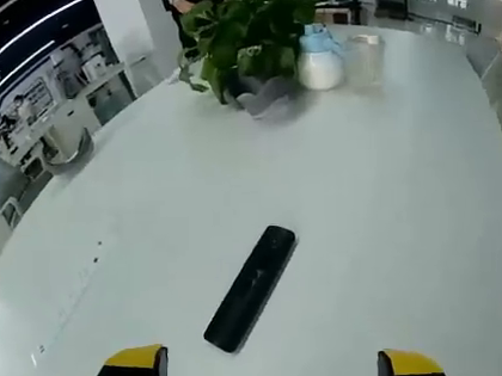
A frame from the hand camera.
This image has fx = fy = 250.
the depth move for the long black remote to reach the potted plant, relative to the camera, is farther
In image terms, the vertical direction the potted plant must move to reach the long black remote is down.
